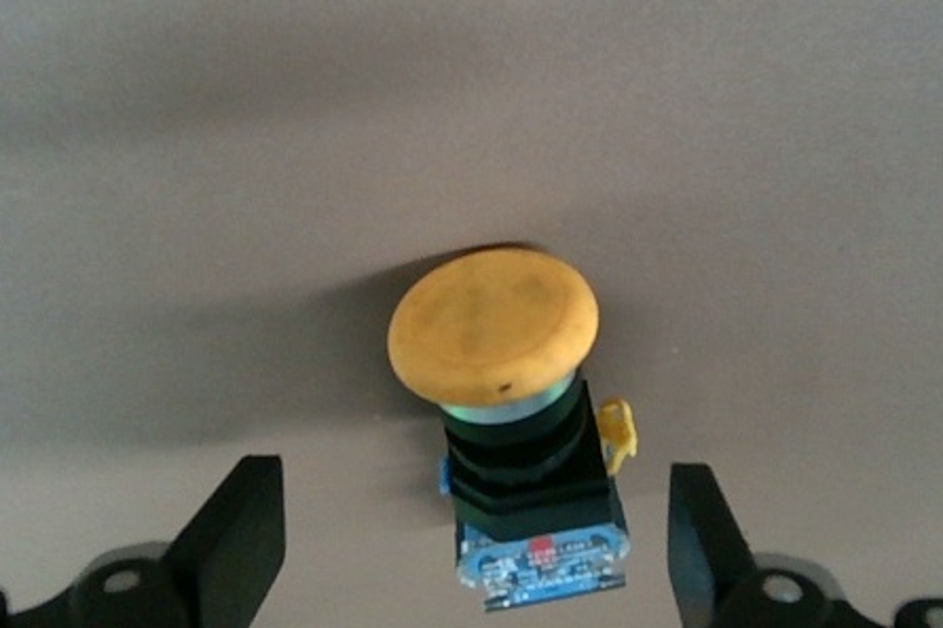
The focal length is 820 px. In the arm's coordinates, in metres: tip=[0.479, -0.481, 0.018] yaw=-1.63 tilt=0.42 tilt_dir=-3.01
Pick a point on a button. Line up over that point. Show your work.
Button: at (510, 436)
Where the gripper would land: (475, 521)
Error right in the image ≈ 0.007 m
Error up in the image ≈ 0.026 m
Image right, in the arm's axes = (cos(yaw), sin(yaw)) = (cos(-1.63), sin(-1.63)) = (-0.059, -0.998)
Image up, in the arm's axes = (-sin(yaw), cos(yaw)) = (0.998, -0.059)
Move = error right · image right + error up · image up = 0.007 · (-0.059, -0.998) + 0.026 · (0.998, -0.059) = (0.026, -0.009) m
Target = tip + move = (0.479, -0.481) + (0.026, -0.009) = (0.505, -0.490) m
Length of the move = √(0.026² + (-0.009)²) = 0.028 m
Already lined up (within 0.02 m)? 0.028 ≥ 0.02, so no
